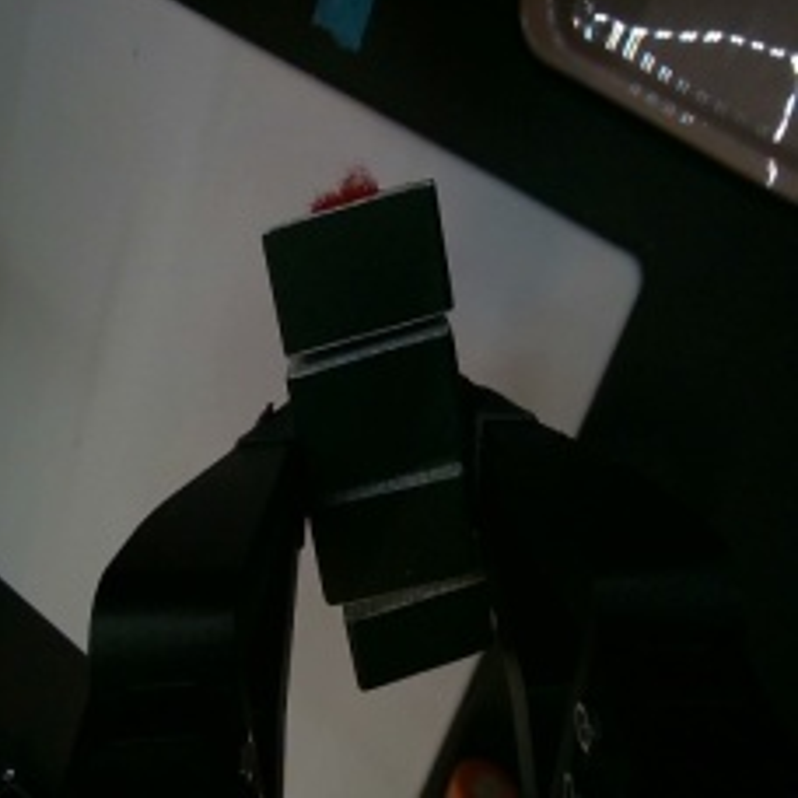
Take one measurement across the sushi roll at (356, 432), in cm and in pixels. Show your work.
Actual span ~ 3.3 cm
Opposite edges: (299, 442), (461, 415)
Apparent span = sqrt((461 - 299)**2 + (442 - 415)**2) = 164 px
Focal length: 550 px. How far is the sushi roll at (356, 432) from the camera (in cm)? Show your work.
Depth = focal length * actual span / apparent span = 550 * 3.3 / 164 = 11.1 cm
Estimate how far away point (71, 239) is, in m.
0.305
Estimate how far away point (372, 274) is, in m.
0.108
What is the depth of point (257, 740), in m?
0.085
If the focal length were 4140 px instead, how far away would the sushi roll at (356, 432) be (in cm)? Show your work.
Depth = focal length * actual span / apparent span = 4140 * 3.3 / 164 = 83.3 cm
